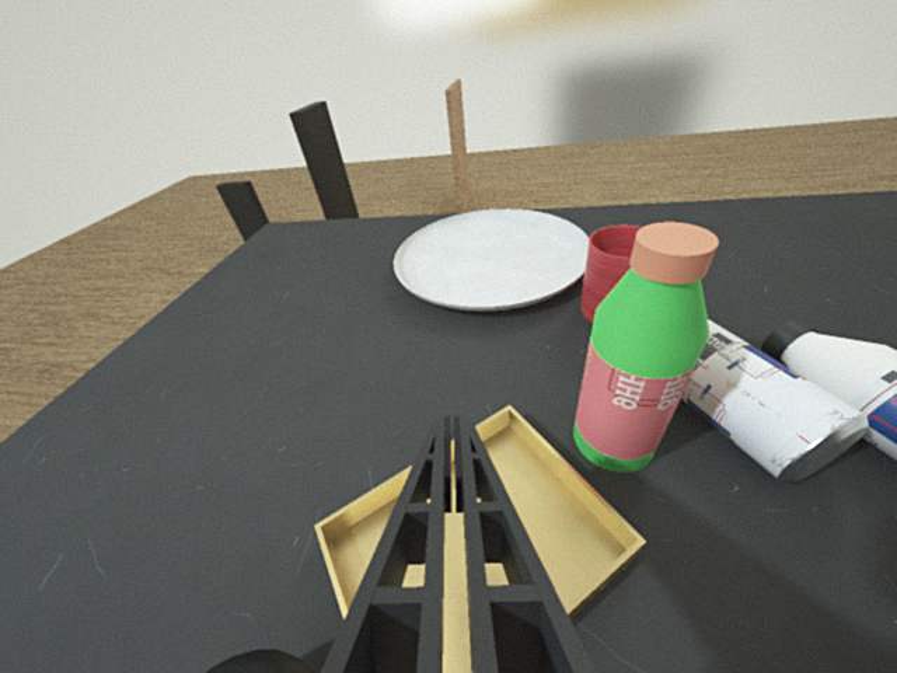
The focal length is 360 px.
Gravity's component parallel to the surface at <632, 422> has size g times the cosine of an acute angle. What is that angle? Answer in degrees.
Approx. 0°.

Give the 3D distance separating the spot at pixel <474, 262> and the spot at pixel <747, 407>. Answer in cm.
Approx. 29.8 centimeters.

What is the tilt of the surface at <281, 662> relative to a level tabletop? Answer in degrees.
Approx. 68°.

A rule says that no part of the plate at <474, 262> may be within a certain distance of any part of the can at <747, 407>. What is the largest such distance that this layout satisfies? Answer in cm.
Approx. 7.4 centimeters.

